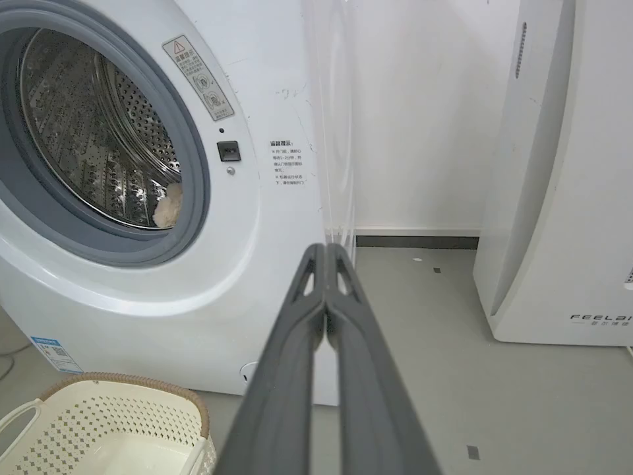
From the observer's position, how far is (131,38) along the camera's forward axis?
304 millimetres

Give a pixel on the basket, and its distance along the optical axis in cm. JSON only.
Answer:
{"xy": [96, 429], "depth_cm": 55.3}

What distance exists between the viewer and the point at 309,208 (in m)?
0.350

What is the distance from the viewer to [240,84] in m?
0.291

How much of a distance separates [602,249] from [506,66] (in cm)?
43.4

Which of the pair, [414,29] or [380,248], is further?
[380,248]

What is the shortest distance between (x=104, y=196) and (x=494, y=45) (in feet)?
2.797

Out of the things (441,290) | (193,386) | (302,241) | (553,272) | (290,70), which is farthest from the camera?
(441,290)

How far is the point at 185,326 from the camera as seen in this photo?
0.499 meters

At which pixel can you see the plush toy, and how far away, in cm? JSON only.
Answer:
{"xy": [167, 206], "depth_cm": 52.6}

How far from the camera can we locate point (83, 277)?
1.690 feet

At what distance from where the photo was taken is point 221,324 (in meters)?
0.483

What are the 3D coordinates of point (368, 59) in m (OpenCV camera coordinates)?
(0.118, -0.402, 0.723)

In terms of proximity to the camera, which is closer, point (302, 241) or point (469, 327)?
point (302, 241)

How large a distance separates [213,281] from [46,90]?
423 millimetres

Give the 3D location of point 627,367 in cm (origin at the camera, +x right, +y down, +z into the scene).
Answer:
(58.3, 24.5, 57.9)

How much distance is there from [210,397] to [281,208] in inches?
18.09

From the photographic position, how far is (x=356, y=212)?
941mm

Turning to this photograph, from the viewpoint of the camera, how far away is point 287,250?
0.385 m
